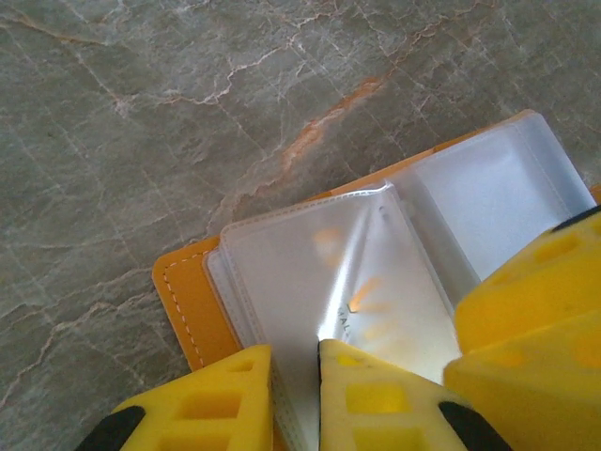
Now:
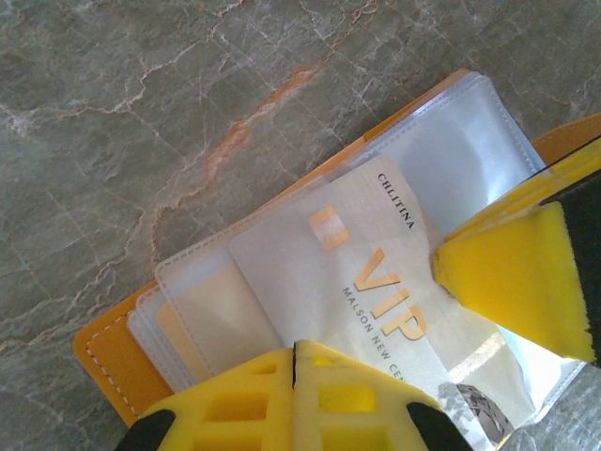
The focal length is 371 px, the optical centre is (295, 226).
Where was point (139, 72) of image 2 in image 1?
[227, 70]
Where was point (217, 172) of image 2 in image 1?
[291, 166]
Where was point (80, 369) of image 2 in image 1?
[161, 337]
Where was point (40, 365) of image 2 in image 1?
[126, 329]
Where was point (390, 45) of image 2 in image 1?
[445, 66]
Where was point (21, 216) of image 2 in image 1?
[117, 189]
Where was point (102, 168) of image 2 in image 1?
[191, 153]
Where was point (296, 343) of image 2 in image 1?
moved
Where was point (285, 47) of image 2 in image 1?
[354, 60]
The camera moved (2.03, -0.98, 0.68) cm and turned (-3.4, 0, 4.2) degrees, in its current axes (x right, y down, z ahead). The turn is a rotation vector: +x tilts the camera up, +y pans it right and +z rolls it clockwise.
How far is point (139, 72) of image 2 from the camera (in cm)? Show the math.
Same point in image 1: (227, 70)
Lens distortion: small
With the camera's turn undone = (227, 70) rotated by (3.4, 0, -4.2) degrees = (213, 49)
Parallax in x = 213 - 139 = 74 px
Pixels from centre = 213 - 295 = -82 px
Depth = (focal length × move right - pixels from centre × move ahead) / parallax = (371 × 2.03 - (-82) × 0.68) / 74 = (753.13 - (-55.76)) / 74 = 808.89 / 74 = 10.9 cm
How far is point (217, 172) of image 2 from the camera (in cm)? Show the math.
Same point in image 1: (291, 166)
Lens distortion: small
With the camera's turn undone = (291, 166) rotated by (3.4, 0, -4.2) degrees = (286, 144)
Parallax in x = 286 - 217 = 69 px
Pixels from centre = 286 - 295 = -9 px
Depth = (focal length × move right - pixels from centre × move ahead) / parallax = (371 × 2.03 - (-9) × 0.68) / 69 = (753.13 - (-6.12)) / 69 = 759.25 / 69 = 11.0 cm
